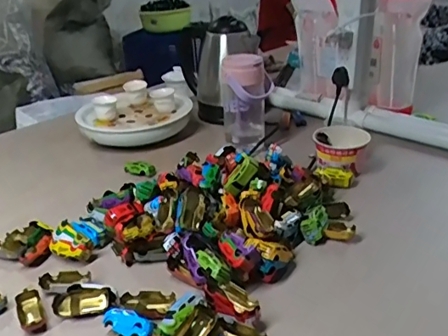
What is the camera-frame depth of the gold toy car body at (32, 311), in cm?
57.1
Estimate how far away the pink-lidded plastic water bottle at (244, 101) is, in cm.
93.2
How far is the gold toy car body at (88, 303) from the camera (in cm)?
57.5
